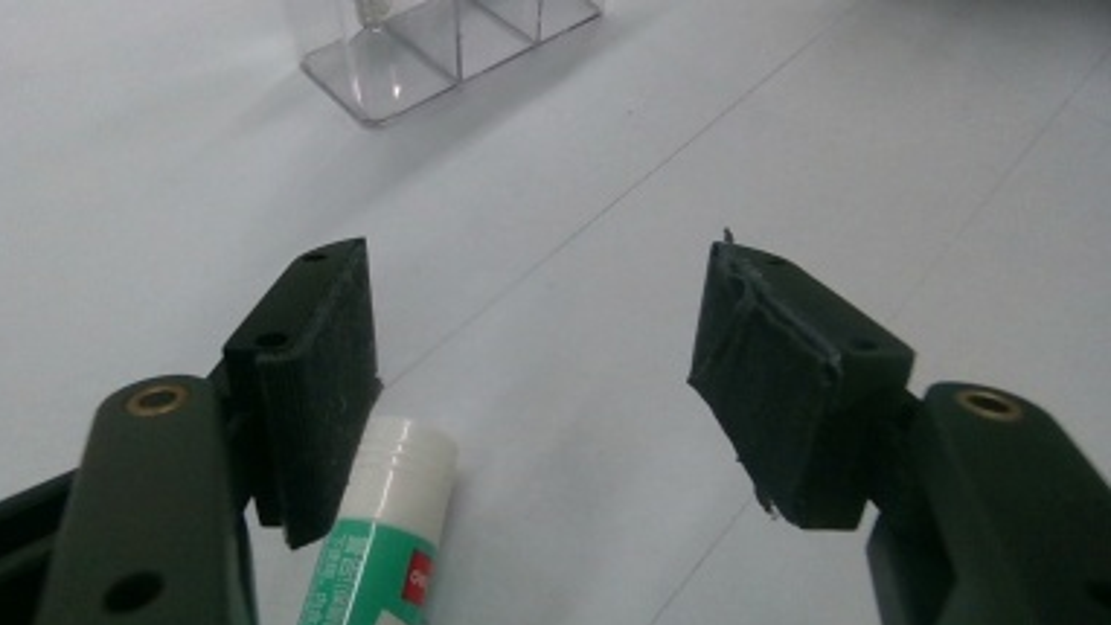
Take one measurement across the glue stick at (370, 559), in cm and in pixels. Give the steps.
Actual size ≈ 2.4 cm
Opposite edges: (322, 547), (432, 576)
Size in the image = √((432 - 322)² + (576 - 547)²) = 114 px
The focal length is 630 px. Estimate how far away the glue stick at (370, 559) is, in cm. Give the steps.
Depth = focal length · actual size / size in the image = 630 · 2.4 / 114 = 13.3 cm
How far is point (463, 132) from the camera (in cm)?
23.8
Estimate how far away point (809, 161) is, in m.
0.23
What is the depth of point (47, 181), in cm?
22.4
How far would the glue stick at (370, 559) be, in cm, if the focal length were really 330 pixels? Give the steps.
Depth = focal length · actual size / size in the image = 330 · 2.4 / 114 = 6.9 cm
